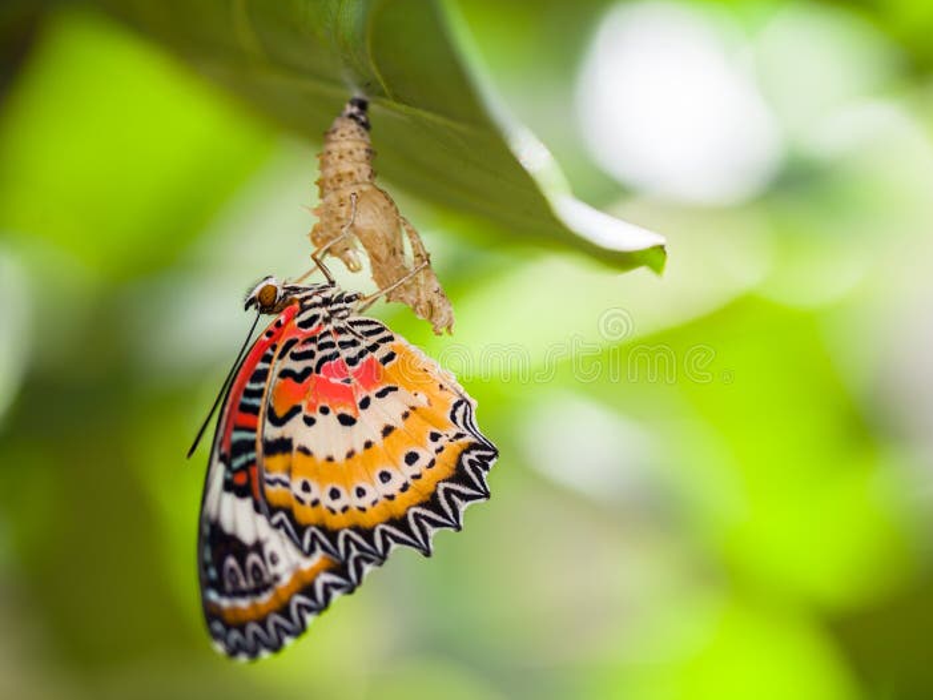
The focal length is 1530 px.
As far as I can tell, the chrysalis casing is 0.168 m from the camera.
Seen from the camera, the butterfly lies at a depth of 0.188 m.
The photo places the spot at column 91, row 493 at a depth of 0.236 m.
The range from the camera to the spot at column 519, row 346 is 0.249 m.
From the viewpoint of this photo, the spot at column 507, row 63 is 0.269 m away.
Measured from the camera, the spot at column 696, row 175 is 0.268 m away.
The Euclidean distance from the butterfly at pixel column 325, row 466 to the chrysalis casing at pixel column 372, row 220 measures 0.036 m.
